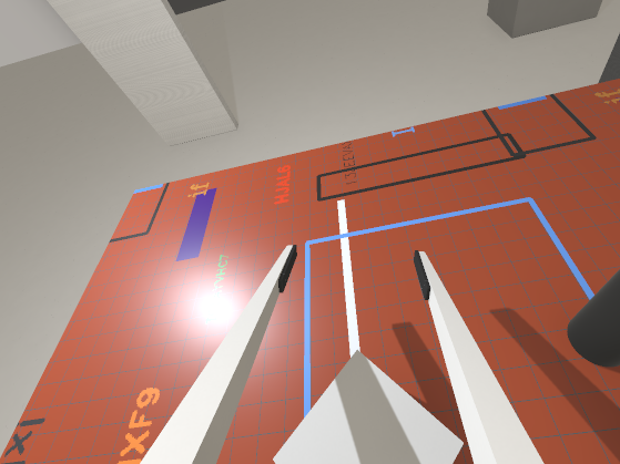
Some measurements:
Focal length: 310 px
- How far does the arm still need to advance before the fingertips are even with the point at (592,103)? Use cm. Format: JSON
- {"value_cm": 13.5}
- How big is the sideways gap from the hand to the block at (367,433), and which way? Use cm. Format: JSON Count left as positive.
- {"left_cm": -0.6}
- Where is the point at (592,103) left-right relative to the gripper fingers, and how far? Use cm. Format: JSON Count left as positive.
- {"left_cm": -19.0}
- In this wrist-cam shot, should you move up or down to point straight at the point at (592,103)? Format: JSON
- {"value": "up"}
